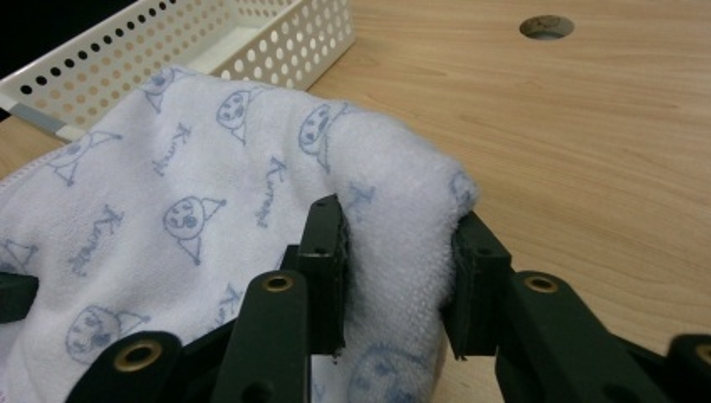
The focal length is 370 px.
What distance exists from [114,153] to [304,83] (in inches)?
9.06

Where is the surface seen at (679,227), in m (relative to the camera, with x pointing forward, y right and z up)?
(0.207, 0.186, -0.015)

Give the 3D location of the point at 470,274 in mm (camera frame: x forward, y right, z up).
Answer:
(76, 24, -15)

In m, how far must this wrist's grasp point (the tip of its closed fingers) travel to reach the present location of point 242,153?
0.06

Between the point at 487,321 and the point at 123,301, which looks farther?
the point at 123,301

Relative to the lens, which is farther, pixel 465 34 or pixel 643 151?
pixel 465 34

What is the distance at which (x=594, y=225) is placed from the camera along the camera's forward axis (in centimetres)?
21.7

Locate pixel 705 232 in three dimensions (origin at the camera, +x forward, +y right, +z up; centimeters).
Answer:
(20.2, 19.5, -1.8)

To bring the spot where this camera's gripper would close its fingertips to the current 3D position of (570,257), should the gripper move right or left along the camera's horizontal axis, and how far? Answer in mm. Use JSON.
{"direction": "right", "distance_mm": 115}

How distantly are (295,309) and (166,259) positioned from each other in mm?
85

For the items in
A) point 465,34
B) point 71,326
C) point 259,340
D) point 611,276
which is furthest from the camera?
point 465,34

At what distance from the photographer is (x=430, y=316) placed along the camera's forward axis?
0.08m

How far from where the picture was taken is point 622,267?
0.651 ft

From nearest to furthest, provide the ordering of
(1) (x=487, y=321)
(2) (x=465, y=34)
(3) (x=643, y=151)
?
(1) (x=487, y=321), (3) (x=643, y=151), (2) (x=465, y=34)

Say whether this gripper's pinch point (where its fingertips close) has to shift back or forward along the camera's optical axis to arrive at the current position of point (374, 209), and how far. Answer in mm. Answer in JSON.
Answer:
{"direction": "back", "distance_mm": 25}

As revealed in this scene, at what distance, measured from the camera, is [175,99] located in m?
0.17

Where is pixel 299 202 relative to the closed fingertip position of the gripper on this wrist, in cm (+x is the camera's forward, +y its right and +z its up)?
(0.2, -2.6, 0.6)

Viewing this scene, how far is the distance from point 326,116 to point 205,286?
6.9cm

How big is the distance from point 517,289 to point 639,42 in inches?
14.36

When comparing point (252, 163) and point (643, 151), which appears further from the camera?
point (643, 151)

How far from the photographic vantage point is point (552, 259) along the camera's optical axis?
0.686ft

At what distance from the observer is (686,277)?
0.19 meters

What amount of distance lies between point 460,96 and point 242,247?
0.26m

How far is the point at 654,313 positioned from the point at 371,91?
0.27 meters

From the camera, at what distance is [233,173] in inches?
5.38

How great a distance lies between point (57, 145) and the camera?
15.38 inches

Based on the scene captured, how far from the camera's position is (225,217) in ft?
0.43
